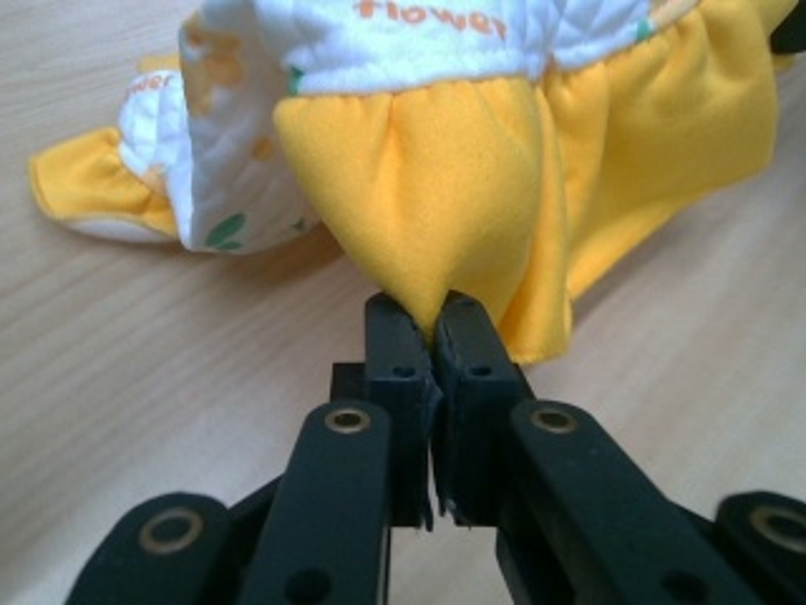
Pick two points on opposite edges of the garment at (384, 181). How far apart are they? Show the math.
True size ≈ 24.6 cm
Edges: (36, 181), (729, 181)
Size in pixels = 729 - 36 = 693 px
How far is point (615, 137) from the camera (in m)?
0.163
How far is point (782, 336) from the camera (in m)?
0.207
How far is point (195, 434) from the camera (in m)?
0.164
